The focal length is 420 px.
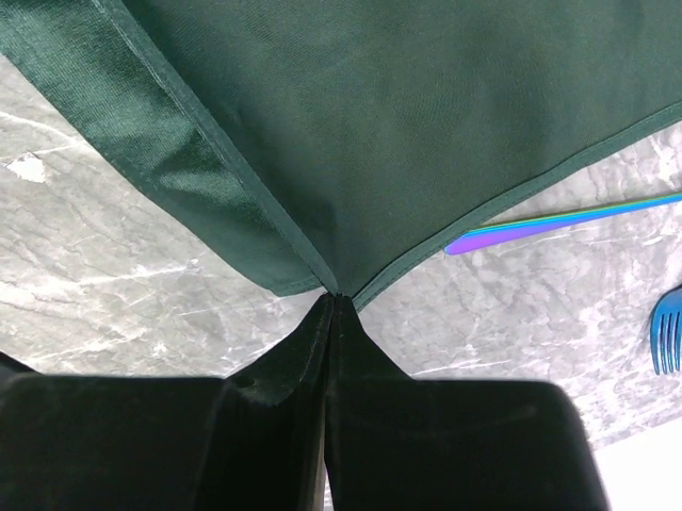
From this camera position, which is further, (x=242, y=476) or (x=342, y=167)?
(x=342, y=167)

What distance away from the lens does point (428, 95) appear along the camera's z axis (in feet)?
0.44

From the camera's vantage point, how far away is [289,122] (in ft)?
0.43

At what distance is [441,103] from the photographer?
137 millimetres

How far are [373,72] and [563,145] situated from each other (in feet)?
0.26

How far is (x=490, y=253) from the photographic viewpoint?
0.19 meters

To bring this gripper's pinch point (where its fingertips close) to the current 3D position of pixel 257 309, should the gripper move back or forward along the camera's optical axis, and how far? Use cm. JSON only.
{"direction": "forward", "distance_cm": 3.3}

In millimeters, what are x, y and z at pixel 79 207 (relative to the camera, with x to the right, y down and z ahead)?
(-89, -15, 138)

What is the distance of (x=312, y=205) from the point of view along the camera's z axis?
15.1 cm

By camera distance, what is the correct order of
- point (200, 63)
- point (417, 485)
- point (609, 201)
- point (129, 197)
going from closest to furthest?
point (417, 485) < point (200, 63) < point (129, 197) < point (609, 201)

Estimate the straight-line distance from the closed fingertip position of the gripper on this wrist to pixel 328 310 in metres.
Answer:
0.03

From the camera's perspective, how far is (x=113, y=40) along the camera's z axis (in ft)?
0.36

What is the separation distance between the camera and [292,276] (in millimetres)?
172

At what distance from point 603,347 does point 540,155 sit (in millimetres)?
170

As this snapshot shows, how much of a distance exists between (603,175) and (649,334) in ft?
0.50

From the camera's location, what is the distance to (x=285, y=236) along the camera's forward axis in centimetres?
15.7

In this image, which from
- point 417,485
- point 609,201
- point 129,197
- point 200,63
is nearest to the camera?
point 417,485

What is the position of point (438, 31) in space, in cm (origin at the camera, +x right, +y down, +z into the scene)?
(2.7, -6.6, 12.4)

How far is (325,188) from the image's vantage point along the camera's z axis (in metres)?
0.15

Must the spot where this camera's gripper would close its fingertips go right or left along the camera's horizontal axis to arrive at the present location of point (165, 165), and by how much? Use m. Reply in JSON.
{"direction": "left", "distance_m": 0.052}

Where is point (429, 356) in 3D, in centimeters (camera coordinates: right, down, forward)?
(4.5, 5.7, 23.1)

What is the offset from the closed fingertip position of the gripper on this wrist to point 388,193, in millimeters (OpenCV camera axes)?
(20, -40, 4)

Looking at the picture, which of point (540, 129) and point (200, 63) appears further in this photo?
point (540, 129)

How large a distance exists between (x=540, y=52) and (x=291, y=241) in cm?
10.5

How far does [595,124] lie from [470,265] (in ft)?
0.25

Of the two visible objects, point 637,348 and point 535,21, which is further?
point 637,348

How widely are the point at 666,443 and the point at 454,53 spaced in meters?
0.46
